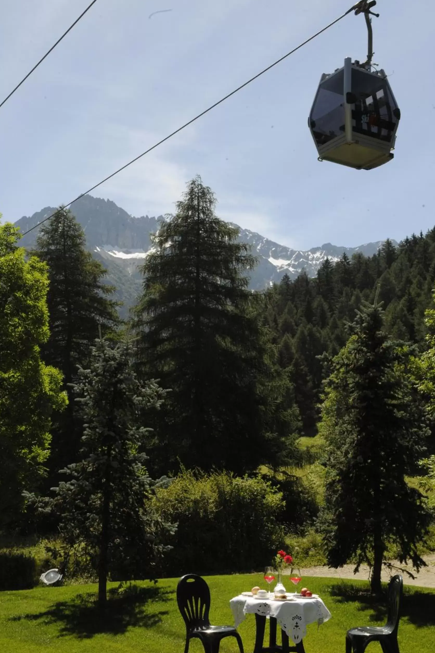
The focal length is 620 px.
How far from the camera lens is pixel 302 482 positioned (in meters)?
27.5

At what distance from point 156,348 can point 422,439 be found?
17076 mm

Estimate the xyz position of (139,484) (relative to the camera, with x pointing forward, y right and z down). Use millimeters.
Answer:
(12874, -1618, 3277)

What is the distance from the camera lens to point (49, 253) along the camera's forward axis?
33.0 meters

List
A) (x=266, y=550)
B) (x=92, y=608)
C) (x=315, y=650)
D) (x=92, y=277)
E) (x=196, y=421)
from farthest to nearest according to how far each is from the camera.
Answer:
(x=92, y=277)
(x=196, y=421)
(x=266, y=550)
(x=92, y=608)
(x=315, y=650)

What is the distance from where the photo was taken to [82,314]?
32.6 m

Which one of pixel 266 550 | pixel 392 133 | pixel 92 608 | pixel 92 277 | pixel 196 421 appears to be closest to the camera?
pixel 392 133

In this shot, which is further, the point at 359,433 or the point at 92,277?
the point at 92,277

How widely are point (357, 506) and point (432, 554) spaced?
34.3ft

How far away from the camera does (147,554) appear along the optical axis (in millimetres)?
12817

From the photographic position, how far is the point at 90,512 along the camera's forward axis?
13010 millimetres

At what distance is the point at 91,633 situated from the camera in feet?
35.8

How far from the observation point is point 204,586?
8642mm

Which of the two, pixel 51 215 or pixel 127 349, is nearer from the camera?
pixel 127 349

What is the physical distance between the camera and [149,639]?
34.0ft

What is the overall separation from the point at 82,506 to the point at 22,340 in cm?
946

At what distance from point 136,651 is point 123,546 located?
334cm

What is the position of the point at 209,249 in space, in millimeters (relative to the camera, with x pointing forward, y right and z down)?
(29013, -355, -3579)

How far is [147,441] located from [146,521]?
11.4 metres

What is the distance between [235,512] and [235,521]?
0.30 metres

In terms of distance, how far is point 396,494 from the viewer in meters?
13.1

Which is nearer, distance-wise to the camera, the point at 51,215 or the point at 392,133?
the point at 392,133

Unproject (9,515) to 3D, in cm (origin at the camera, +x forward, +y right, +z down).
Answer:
(2074, -695, 630)
